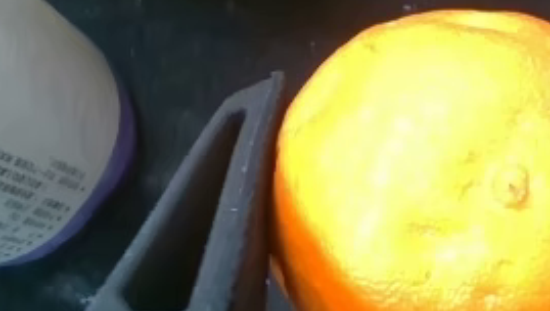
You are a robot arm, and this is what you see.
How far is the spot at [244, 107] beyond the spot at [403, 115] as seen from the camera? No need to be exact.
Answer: The spot at [244, 107] is farther from the camera than the spot at [403, 115] by 25 mm.
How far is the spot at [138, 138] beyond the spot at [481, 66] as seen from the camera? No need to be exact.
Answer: The spot at [138, 138] is farther from the camera than the spot at [481, 66] by 85 mm.
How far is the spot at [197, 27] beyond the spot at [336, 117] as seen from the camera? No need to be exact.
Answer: The spot at [197, 27] is farther from the camera than the spot at [336, 117] by 81 mm.
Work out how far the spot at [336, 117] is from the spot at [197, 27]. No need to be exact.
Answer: Measured in 3D, the distance from the spot at [336, 117] to the spot at [197, 27] is 91 mm.
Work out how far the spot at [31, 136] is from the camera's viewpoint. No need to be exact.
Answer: The spot at [31, 136] appears at a camera distance of 147 mm.
